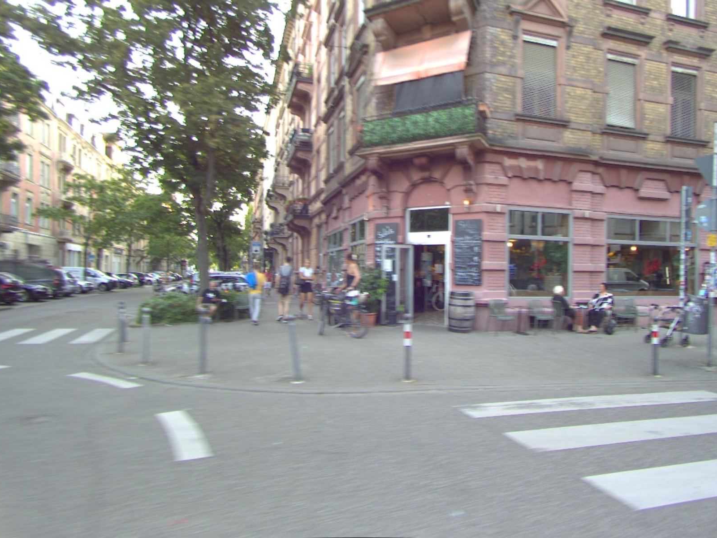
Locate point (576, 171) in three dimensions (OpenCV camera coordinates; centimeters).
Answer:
(595, -254, 1192)

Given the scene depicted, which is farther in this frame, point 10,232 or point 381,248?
point 10,232

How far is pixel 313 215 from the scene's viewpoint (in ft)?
73.5

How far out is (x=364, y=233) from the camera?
522 inches

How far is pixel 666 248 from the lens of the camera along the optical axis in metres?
14.2

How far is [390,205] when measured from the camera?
1225cm

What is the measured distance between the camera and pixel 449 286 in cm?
1102

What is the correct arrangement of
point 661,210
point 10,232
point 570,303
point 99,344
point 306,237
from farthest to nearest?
point 10,232 → point 306,237 → point 661,210 → point 570,303 → point 99,344

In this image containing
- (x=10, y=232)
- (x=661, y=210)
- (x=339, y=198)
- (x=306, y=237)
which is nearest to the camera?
(x=661, y=210)

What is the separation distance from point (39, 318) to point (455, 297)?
42.6ft

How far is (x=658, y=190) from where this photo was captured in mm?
12822

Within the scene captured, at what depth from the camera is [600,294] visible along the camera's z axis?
37.5ft

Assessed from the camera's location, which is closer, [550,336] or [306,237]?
[550,336]

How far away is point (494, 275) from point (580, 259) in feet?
8.97

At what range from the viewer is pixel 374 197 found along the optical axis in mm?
12486

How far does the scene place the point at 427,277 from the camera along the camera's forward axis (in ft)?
51.6

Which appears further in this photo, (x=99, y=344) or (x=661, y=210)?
(x=661, y=210)

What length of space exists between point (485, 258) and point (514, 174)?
2309 millimetres

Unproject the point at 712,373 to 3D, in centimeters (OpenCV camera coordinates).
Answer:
(577, 163, 710)

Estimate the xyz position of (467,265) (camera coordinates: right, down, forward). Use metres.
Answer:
(2.78, -0.08, 11.15)

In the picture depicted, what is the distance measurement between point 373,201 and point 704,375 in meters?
8.30

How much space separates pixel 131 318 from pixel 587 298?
13.6 metres

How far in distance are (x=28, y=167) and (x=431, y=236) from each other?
129ft
